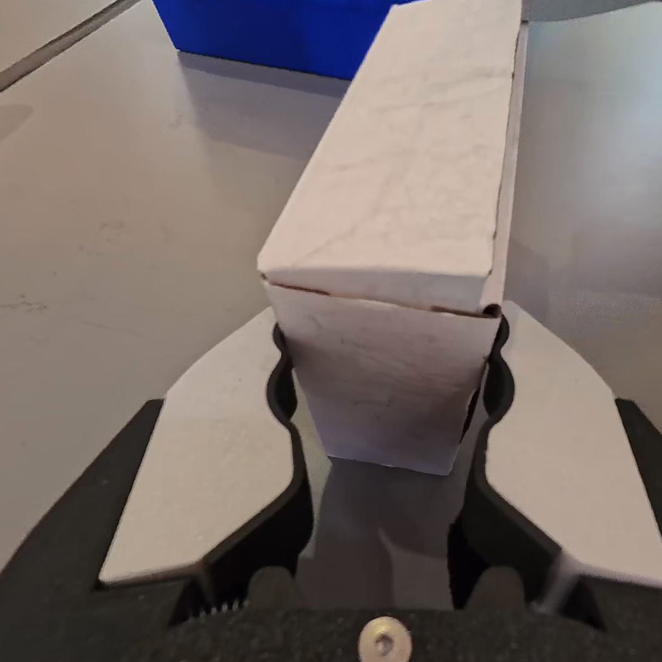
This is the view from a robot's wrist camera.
What's the as-the-crow-flies distance from the surface at (267, 435) to the surface at (182, 289)? Answer in centimetres. Format: JSON
=> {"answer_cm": 18.0}
What's the as-the-crow-flies distance from the surface at (238, 657) to the surface at (592, 164)? Answer in centimetres. Format: JSON
=> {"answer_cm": 32.3}
What's the as-the-crow-flies distance from the surface at (523, 641) to the surface at (74, 183)? Answer in centimetres. Format: JSON
=> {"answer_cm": 34.8}
Need to know the nearer one: the surface at (547, 375) or the surface at (592, 164). Format: JSON
=> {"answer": "surface at (547, 375)"}
I'm trying to figure out if the surface at (182, 289) or the surface at (238, 657) is closer to the camera. Which? Format: JSON
=> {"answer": "surface at (238, 657)"}
Guess how far the surface at (267, 435) is from the lens. Answer in centimetres. Format: JSON
=> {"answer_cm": 8.3}
I want to know how far the surface at (523, 641) is from the camera. Answer in centimetres. Format: JSON
=> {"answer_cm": 4.6}
In this picture, how far from the camera is the surface at (74, 183)? Answer in centimetres. Format: JSON
=> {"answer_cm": 31.2}
